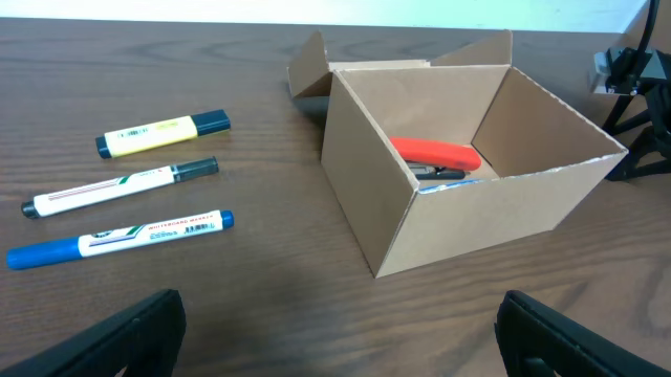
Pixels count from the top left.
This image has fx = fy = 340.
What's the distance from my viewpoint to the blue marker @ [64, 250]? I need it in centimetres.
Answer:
Its depth is about 22.2 cm.
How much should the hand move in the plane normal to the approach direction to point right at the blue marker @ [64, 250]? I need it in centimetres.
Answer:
In the gripper frame, pointing the fingers straight at the blue marker @ [64, 250] calls for a shift of 18.0 cm left and 6.2 cm down.
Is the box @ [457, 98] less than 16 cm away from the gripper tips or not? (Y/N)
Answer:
N
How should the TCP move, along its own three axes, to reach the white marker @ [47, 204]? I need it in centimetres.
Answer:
The gripper should go 21.1 cm left, 4.6 cm down and 14.3 cm forward.
